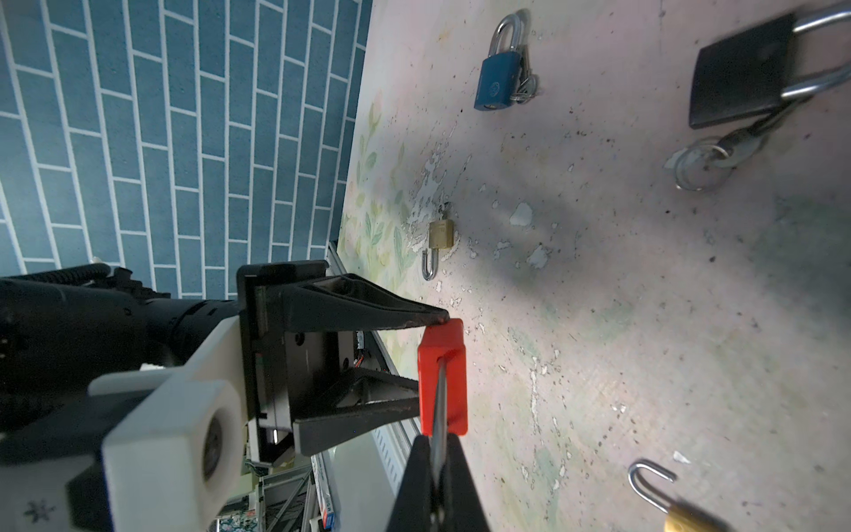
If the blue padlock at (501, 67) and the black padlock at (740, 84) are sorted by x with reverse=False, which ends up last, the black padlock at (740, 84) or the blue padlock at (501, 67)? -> the black padlock
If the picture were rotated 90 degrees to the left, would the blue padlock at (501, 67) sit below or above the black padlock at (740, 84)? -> below
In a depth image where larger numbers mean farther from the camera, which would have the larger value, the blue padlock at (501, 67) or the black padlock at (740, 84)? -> the blue padlock
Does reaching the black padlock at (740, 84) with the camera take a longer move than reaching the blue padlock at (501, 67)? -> no
